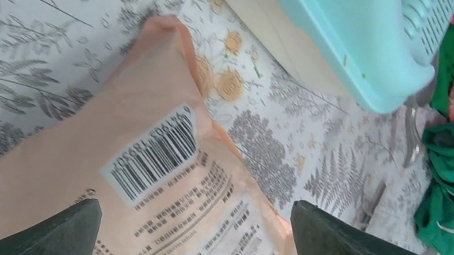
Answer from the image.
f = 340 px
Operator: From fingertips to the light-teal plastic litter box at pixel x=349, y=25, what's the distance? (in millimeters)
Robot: 175
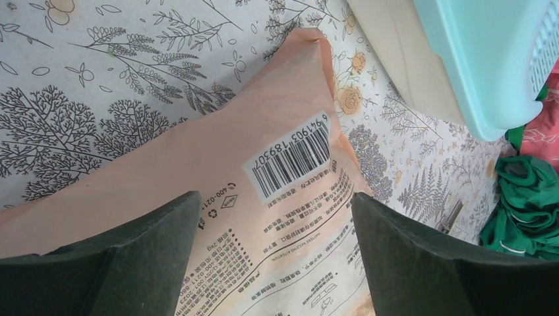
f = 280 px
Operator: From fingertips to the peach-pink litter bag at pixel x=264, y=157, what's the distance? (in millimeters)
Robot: 31
